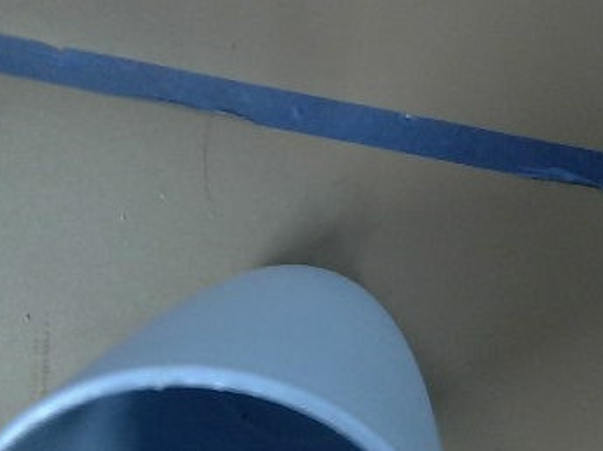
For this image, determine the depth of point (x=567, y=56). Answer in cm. 19.2 cm
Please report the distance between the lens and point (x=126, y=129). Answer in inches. 8.4 in
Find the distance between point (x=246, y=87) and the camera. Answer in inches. 8.1 in
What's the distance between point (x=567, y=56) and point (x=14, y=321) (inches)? 6.3 in
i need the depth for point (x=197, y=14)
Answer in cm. 20.4 cm
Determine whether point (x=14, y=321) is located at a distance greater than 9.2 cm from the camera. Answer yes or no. Yes
